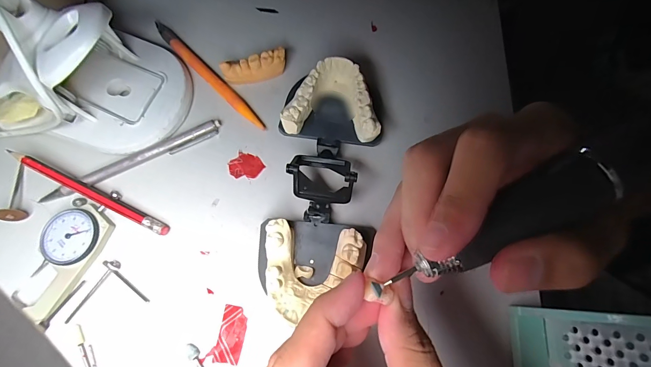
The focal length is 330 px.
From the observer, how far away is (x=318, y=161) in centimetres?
22.5

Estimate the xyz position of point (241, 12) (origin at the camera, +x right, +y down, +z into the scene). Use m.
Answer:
(-0.073, -0.149, 0.289)

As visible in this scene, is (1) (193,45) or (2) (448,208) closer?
(2) (448,208)

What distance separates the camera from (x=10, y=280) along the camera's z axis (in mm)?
224

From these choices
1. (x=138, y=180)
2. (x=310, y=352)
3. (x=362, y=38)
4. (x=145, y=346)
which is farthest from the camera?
(x=362, y=38)

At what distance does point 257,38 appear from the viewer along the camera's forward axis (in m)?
0.28

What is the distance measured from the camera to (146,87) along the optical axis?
25.4 centimetres

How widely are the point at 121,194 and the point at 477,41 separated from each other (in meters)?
0.30

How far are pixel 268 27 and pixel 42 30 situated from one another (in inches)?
6.06

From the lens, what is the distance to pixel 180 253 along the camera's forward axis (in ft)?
0.74

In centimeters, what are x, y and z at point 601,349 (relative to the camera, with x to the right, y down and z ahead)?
(14.4, 8.7, 17.6)

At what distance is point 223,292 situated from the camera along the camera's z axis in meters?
0.22

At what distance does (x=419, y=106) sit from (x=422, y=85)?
0.02 meters

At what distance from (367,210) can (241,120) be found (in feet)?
0.39

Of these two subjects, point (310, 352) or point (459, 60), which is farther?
point (459, 60)

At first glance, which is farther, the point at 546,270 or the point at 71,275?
the point at 71,275

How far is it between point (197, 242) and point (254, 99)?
0.383 feet

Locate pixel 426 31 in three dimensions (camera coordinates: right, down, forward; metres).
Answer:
(0.085, -0.127, 0.281)

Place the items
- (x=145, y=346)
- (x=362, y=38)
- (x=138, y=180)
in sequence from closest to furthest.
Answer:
(x=145, y=346), (x=138, y=180), (x=362, y=38)

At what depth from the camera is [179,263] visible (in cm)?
22.5

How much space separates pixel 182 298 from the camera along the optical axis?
0.22 metres

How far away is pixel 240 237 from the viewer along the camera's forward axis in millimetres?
229

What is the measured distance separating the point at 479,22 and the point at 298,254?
241 mm
